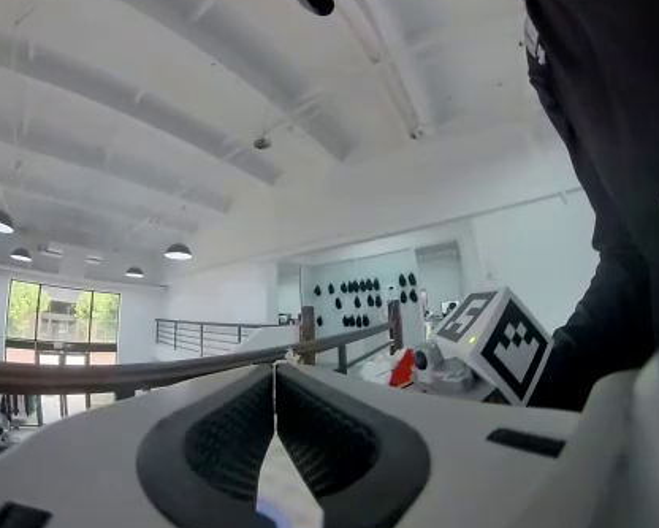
Of point (483, 140) and point (436, 230), which is a longer way from the camera? Reply in plain English.
When point (483, 140) and point (436, 230) are compared by camera distance, the farther is point (436, 230).

Depth check: which is nearer the camera, point (132, 65) or point (143, 216)? Reply in plain English.
The nearer to the camera, of point (132, 65) and point (143, 216), is point (132, 65).

Where along the depth axis is point (148, 62), counting from the camera, in cm? Reply in plain English.
Looking through the camera, point (148, 62) is about 163cm away.

Which object lies further away from the lens, point (461, 89) or point (236, 183)? Reply in plain English.
Between point (461, 89) and point (236, 183), the greater distance from the camera belongs to point (236, 183).

